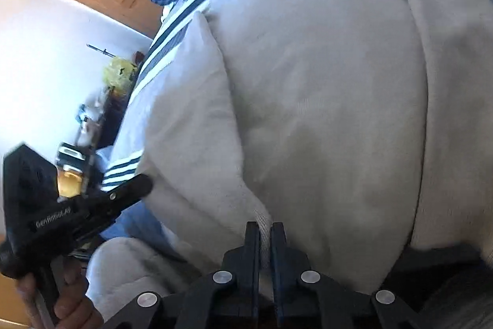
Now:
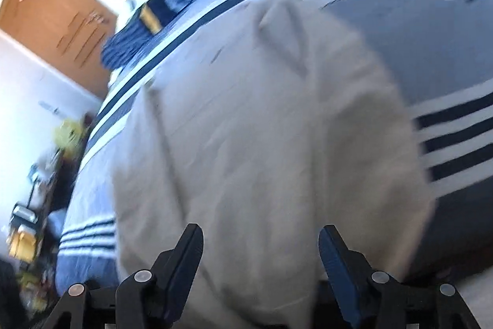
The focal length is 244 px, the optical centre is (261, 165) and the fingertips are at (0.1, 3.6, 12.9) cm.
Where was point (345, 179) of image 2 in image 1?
[453, 121]
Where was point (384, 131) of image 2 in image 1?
out of view
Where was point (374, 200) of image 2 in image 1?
[487, 153]
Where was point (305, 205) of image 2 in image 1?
[408, 143]
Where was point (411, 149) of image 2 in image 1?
out of view
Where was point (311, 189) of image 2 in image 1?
[416, 124]
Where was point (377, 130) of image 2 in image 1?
[490, 70]
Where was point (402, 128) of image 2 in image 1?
out of view
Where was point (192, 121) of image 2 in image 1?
[256, 42]
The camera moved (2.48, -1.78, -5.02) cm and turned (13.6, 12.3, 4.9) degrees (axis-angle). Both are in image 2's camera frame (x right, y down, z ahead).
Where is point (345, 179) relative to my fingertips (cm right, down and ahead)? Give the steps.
Match in image 1: (453, 121)
Lens distortion: too large to triangulate
Depth by eye: about 18.9 cm
Right of the camera: about 6.8 cm
Down from the camera: about 1.1 cm
Offset = (right, down, depth) - fingertips = (6.8, 1.1, 18.9) - (0.1, 3.6, 12.9) = (6.7, -2.5, 6.0) cm
If I closed now, would that point be between the fingertips? no
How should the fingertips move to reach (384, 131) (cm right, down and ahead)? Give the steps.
Match in image 1: out of view, so can't triangulate
Depth by eye: about 18.6 cm
Right of the camera: about 10.5 cm
Down from the camera: about -2.9 cm
Offset = (right, down, depth) - fingertips = (10.5, -2.9, 18.6) - (0.1, 3.6, 12.9) = (10.4, -6.5, 5.7) cm
If I closed now, would that point be between the fingertips? no
